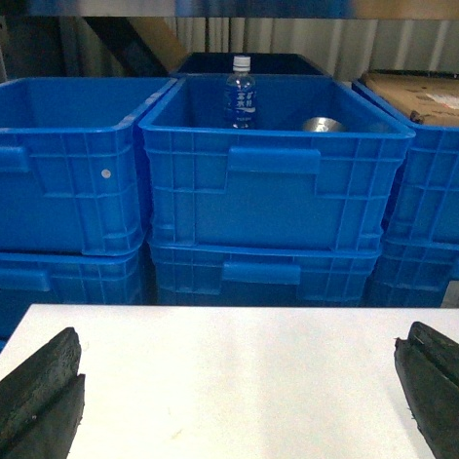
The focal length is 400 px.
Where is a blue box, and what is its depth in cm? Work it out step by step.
Location: (277, 185)
Edge pixels: (149, 158), (399, 165)
Span in the image = sqrt((399 - 149)^2 + (165 - 158)^2) = 250 px
True span: about 29.1 cm
Distance = focal length * true span / span in the image = 400 * 29.1 / 250 = 46.6 cm
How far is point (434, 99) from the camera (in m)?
0.639
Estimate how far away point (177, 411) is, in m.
0.368
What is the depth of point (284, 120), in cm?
82.0
